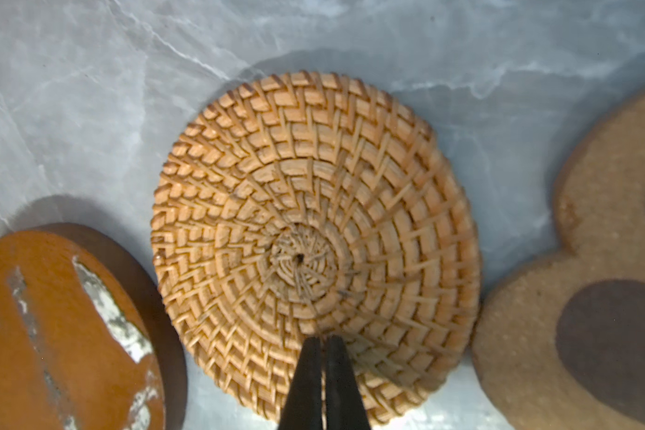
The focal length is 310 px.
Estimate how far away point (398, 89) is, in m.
0.09
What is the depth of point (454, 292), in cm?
8.4
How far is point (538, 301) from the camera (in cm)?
8.2
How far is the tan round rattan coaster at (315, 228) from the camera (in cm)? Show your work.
Physical size ≈ 10.4 cm
Opposite edges: (151, 242), (478, 251)
Apparent size = √((478 - 151)² + (251 - 242)²) = 327 px
Depth = focal length · physical size / apparent size = 310 · 10.4 / 327 = 9.9 cm
